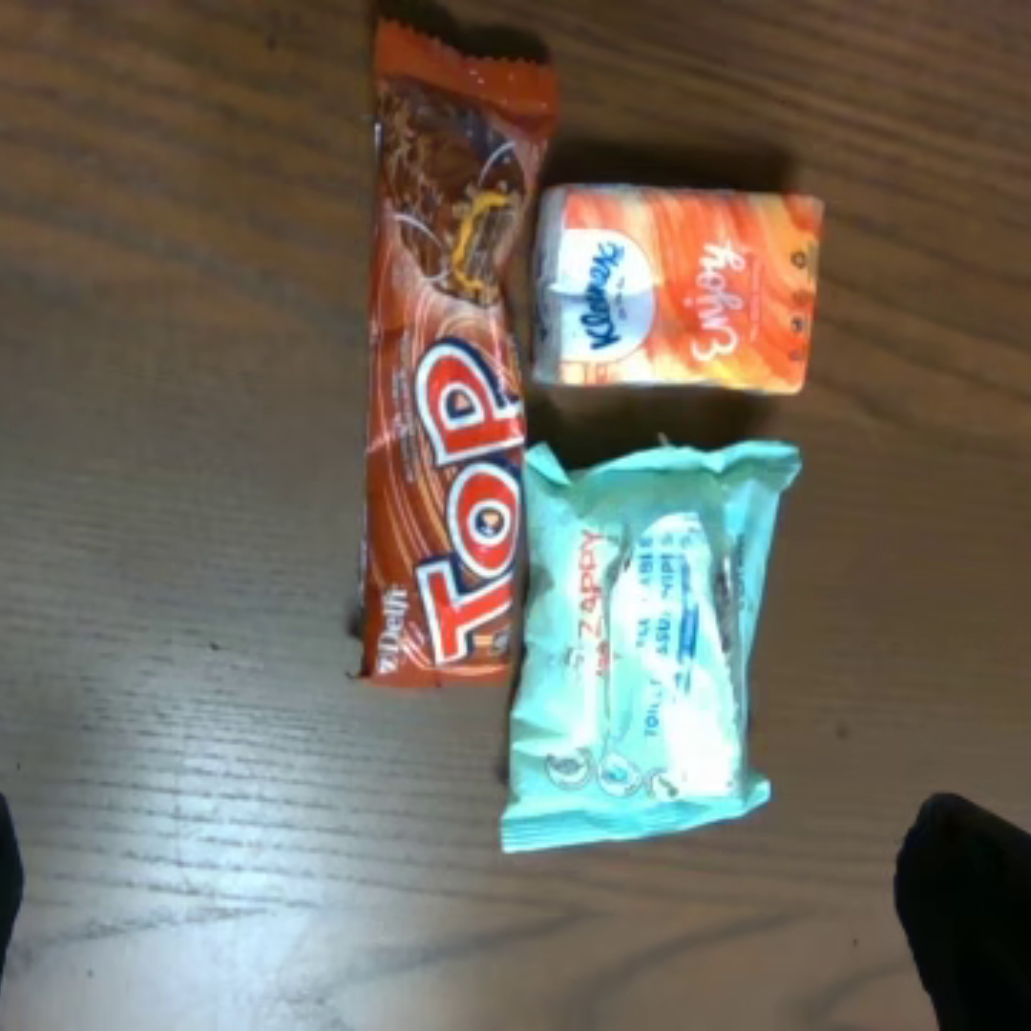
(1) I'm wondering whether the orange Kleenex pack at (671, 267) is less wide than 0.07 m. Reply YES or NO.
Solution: YES
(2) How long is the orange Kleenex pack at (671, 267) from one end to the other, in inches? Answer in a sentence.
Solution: Based on the photo, the length of the orange Kleenex pack at (671, 267) is estimated at 3.0 in.
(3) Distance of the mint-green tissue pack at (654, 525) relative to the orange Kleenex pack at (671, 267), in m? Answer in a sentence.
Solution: Measured in 3D, the distance from the orange Kleenex pack at (671, 267) to the mint-green tissue pack at (654, 525) is 0.068 m.
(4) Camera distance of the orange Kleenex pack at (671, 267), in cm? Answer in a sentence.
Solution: The orange Kleenex pack at (671, 267) lies at roughly 24.2 cm from the camera.
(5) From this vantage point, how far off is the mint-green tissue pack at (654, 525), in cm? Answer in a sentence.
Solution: Seen from the camera, the mint-green tissue pack at (654, 525) lies at a depth of 25.5 cm.
